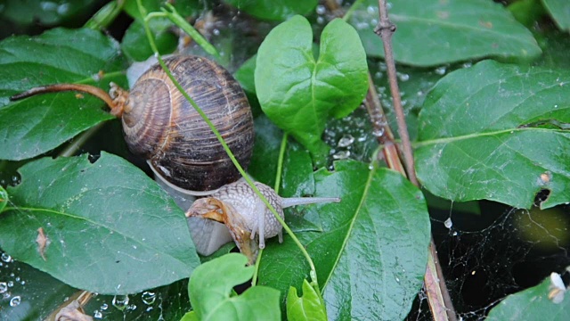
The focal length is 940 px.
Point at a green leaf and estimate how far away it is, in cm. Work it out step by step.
Location: (310, 78)
Edge pixels: (297, 139), (331, 21)
Size in pixels = √((331 − 297)² + (139 − 21)²) = 123 px
Actual size ≈ 3.1 cm
Depth = focal length × actual size / size in pixels = 940 × 3.1 / 123 = 23.7 cm
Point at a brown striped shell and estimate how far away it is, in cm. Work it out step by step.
Location: (184, 127)
Edge pixels: (147, 71), (234, 180)
Size in pixels = √((234 − 147)² + (180 − 71)²) = 139 px
Actual size ≈ 3.6 cm
Depth = focal length × actual size / size in pixels = 940 × 3.6 / 139 = 24.3 cm
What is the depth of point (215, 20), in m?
0.283
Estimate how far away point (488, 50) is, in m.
0.265
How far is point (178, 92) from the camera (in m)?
0.244
